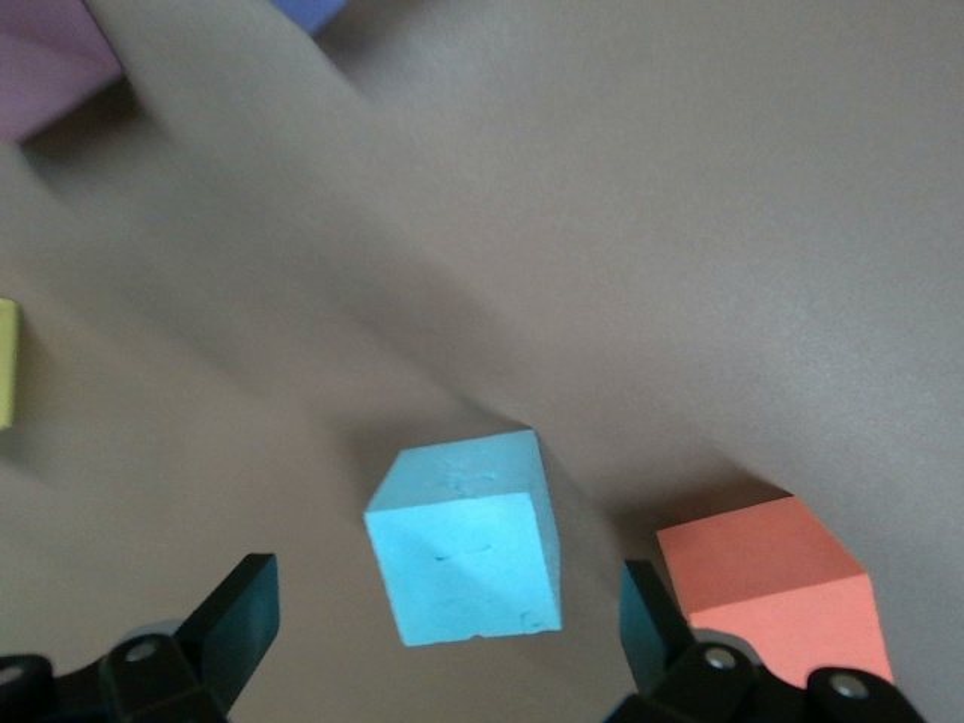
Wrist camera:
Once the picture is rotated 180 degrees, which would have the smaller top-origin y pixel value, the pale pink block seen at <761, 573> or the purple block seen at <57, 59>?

the pale pink block

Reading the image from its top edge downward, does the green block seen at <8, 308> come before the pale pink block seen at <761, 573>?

yes

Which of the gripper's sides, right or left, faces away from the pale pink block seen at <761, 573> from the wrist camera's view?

left

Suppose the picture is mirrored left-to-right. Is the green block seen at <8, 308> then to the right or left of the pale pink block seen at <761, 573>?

right

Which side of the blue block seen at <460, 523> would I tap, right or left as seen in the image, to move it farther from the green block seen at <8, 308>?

left

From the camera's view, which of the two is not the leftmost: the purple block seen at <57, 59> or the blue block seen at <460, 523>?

the blue block

